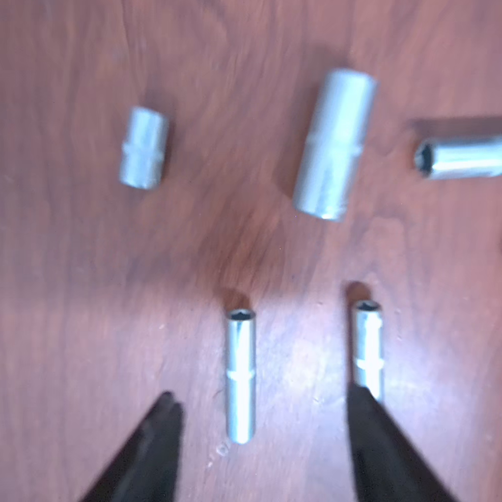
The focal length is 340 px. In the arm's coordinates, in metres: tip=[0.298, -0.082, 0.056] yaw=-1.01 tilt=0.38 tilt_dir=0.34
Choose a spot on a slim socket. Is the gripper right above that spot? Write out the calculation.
Slim socket: at (241, 374)
Going straight down, the gripper lands at: (260, 331)
Error right in the picture ≈ -0.007 m
Error up in the picture ≈ -0.015 m
Picture right, in the arm's axes = (cos(yaw), sin(yaw)) = (cos(-1.01), sin(-1.01)) = (0.532, -0.847)
Picture up, in the arm's axes = (-sin(yaw), cos(yaw)) = (0.847, 0.532)
Move = error right × picture right + error up × picture up = -0.007 × (0.532, -0.847) + (-0.015) × (0.847, 0.532) = (-0.016, -0.002) m
Goal = tip + move = (0.298, -0.082) + (-0.016, -0.002) = (0.282, -0.084) m
Distance to move = √((-0.016)² + (-0.002)²) = 0.016 m
Lined up (within 0.02 m)? 0.016 < 0.02, so yes
